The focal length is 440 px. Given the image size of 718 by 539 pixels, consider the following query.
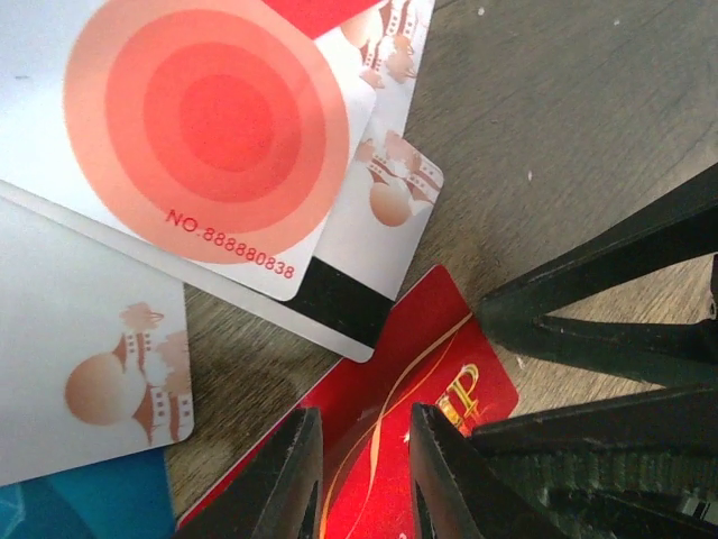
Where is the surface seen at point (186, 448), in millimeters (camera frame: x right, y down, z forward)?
(-35, 34, 86)

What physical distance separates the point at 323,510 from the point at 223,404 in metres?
0.036

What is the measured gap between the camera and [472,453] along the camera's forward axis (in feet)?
0.228

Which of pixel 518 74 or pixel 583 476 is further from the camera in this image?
pixel 518 74

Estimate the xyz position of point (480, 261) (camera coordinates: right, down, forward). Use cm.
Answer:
(3.4, -0.4, 12.6)

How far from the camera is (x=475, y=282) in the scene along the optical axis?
125mm

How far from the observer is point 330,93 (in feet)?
0.322

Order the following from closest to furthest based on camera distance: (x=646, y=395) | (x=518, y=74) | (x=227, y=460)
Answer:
(x=646, y=395) → (x=227, y=460) → (x=518, y=74)

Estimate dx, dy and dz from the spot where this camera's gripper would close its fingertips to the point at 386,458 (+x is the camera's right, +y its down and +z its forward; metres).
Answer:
(0.005, 0.012, 0.015)

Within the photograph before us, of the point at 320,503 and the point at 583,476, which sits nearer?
the point at 583,476

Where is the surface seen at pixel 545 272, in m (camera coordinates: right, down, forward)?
(0.046, 0.000, 0.110)

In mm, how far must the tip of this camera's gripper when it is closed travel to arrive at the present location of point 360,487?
21

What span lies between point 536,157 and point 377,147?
0.061 meters

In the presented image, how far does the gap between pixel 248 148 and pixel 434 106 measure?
5.4 cm

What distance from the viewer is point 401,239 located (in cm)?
11.0

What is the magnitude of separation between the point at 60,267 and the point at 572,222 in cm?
14.4

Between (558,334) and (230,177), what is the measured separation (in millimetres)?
92

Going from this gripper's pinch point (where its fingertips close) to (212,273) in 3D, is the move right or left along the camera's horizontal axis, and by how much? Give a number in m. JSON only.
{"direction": "left", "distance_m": 0.030}

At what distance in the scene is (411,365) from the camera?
113 mm

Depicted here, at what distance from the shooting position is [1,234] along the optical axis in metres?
0.069

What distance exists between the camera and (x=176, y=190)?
3.21 inches

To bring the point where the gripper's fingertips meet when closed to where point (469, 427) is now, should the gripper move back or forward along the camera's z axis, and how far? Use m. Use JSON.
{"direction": "forward", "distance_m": 0.029}

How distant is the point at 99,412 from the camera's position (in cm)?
7.7

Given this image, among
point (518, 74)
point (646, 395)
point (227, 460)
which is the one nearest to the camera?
point (646, 395)

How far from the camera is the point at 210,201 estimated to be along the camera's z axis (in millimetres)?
85

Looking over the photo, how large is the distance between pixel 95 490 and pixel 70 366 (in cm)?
2.3

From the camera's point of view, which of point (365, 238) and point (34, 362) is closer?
point (34, 362)
